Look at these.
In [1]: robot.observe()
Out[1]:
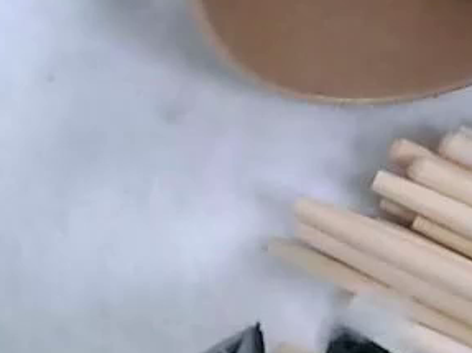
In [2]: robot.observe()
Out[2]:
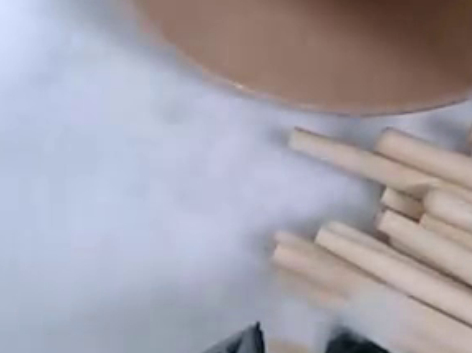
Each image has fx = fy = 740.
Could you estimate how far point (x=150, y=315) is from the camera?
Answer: It's roughly 14.7 centimetres from the lens.
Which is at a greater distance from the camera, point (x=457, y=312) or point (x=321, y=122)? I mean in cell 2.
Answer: Point (x=321, y=122), I'd say.
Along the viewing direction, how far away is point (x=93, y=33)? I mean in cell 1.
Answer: Roughly 16.5 centimetres.
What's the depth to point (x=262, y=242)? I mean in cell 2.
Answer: The camera is 15.0 centimetres from point (x=262, y=242).
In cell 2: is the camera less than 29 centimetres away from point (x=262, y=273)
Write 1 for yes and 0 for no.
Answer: 1
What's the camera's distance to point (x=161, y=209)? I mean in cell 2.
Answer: Estimated at 15.3 centimetres.
